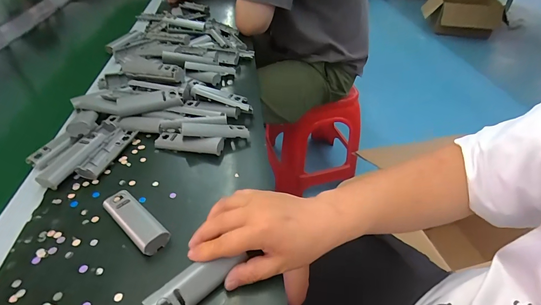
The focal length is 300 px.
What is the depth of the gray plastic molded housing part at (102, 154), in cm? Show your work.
Endpoints: (82, 177), (129, 131)
True span ≈ 9.9 cm
Apparent span = sqrt((129 - 82)^2 + (177 - 131)^2) = 66 px
Depth = focal length * true span / apparent span = 300 * 9.9 / 66 = 45.0 cm
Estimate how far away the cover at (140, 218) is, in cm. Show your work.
Endpoints: (114, 194), (161, 248)
True span ≈ 8.5 cm
Apparent span = sqrt((161 - 114)^2 + (248 - 194)^2) = 72 px
Depth = focal length * true span / apparent span = 300 * 8.5 / 72 = 35.4 cm
